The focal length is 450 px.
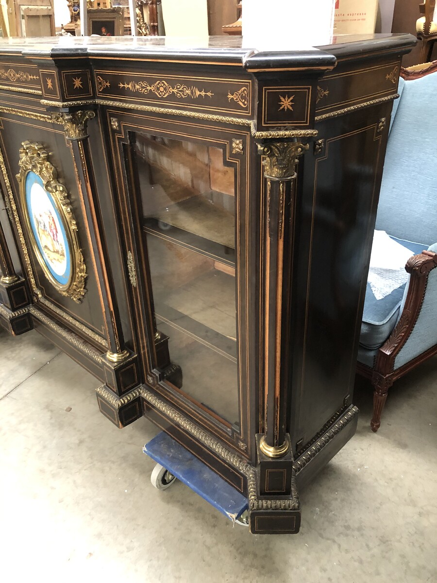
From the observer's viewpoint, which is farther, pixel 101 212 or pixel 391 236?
pixel 391 236

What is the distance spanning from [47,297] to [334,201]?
1221 mm

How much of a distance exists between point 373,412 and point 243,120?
1209 millimetres

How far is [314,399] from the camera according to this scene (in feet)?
3.63

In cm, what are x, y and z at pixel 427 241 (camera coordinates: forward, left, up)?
(191, -89, 22)

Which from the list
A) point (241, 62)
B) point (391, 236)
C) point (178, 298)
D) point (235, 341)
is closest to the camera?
point (241, 62)

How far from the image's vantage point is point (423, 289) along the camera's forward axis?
4.47ft

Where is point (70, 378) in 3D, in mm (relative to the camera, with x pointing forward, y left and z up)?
(1854, 615, -361)

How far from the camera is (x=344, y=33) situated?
1.18 metres

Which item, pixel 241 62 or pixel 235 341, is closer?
pixel 241 62

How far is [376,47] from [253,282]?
1.54ft

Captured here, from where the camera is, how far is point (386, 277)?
1.69 metres

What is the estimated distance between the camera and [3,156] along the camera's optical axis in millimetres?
1493

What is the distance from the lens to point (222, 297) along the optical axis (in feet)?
3.38

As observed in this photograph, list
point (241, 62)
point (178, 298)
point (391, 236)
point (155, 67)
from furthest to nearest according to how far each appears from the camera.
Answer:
point (391, 236) > point (178, 298) > point (155, 67) > point (241, 62)

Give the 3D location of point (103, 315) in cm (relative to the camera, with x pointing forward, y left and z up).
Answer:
(137, 35, -7)

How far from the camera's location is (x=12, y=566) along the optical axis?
120 centimetres

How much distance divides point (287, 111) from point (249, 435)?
73cm

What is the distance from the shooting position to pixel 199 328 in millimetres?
1187

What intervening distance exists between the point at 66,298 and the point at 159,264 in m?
0.56

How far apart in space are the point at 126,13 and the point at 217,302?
210 cm

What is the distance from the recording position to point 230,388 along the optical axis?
109 centimetres

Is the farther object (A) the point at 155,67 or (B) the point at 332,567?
(B) the point at 332,567
